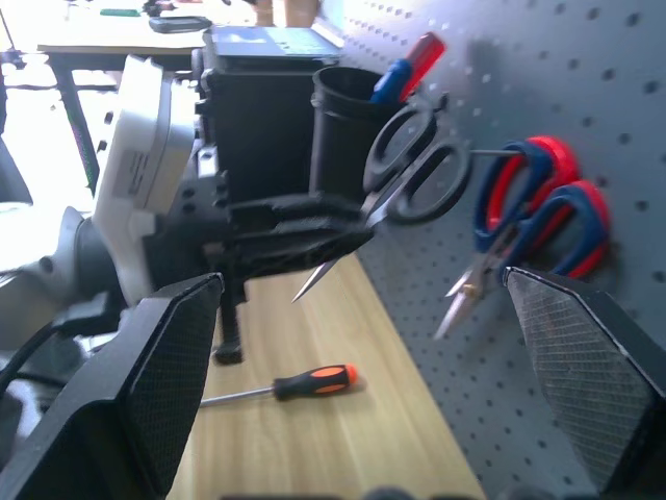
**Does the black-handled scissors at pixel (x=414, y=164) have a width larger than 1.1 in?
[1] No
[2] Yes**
2

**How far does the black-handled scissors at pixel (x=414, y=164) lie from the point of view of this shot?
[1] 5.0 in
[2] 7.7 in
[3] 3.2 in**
2

